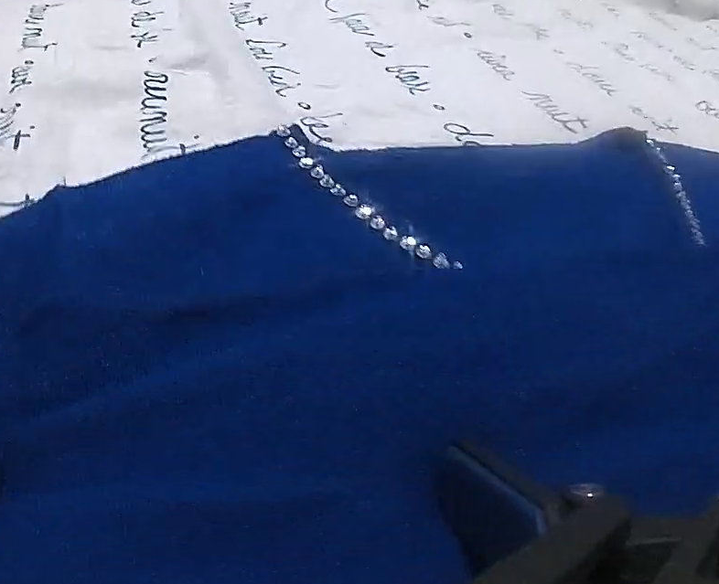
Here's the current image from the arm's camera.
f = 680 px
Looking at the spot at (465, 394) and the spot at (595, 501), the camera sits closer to the spot at (595, 501).
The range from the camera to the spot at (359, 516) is 13.7cm.
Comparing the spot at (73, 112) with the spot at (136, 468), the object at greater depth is the spot at (73, 112).
